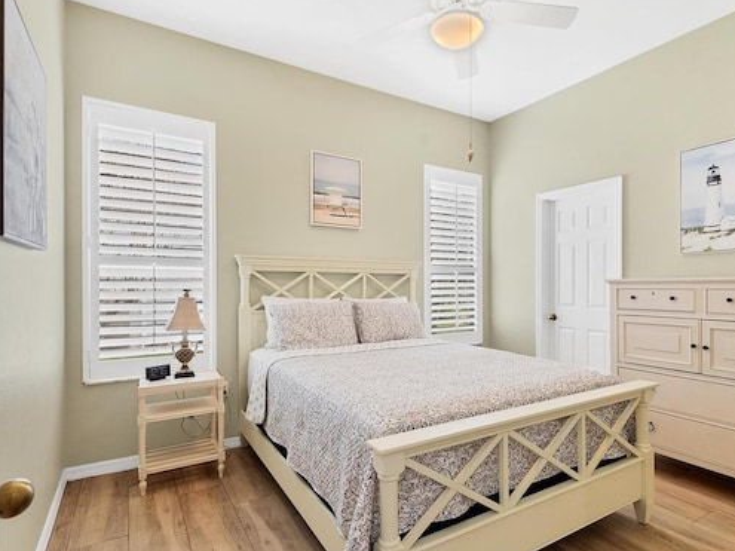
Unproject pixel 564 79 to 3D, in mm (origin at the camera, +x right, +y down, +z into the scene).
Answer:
(1739, -1713, 3727)

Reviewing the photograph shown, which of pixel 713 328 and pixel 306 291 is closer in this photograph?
pixel 713 328

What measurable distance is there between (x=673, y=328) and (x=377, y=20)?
282 cm

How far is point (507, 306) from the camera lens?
14.7ft

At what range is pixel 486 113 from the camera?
454 centimetres

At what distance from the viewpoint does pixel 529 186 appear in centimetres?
426

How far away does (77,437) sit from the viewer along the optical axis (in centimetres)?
290

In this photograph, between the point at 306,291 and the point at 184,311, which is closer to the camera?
the point at 184,311

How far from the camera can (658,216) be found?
3.16m

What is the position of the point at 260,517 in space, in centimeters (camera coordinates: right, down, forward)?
(-56, 129, 232)

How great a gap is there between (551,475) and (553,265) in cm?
267

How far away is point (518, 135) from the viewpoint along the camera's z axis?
4386 mm

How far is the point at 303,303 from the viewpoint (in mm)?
3230

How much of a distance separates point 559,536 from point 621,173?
9.35ft

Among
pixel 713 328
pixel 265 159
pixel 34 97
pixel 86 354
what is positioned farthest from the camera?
pixel 265 159

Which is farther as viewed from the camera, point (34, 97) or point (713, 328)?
point (713, 328)

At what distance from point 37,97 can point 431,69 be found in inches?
106

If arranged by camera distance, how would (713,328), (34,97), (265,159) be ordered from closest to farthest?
(34,97) < (713,328) < (265,159)

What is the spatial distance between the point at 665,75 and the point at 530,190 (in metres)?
1.43

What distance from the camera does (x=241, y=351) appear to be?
3.30 metres

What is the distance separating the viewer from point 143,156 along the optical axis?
314 cm

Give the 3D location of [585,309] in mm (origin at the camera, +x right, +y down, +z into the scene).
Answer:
(1980, 313, 3777)

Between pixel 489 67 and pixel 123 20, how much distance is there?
8.75 ft
